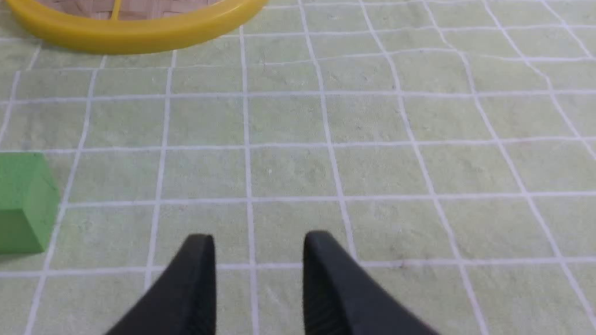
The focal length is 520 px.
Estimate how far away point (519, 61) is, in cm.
35.3
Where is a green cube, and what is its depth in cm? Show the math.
Position in the image: (2, 208)
Edges: (2, 153), (2, 253)
Size in the image = 253 − 153 = 100 px
Real size ≈ 4.7 cm
Distance = focal length × real size ÷ size in the image = 520 × 4.7 ÷ 100 = 24.4 cm
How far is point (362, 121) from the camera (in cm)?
31.1
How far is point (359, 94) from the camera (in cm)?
32.9
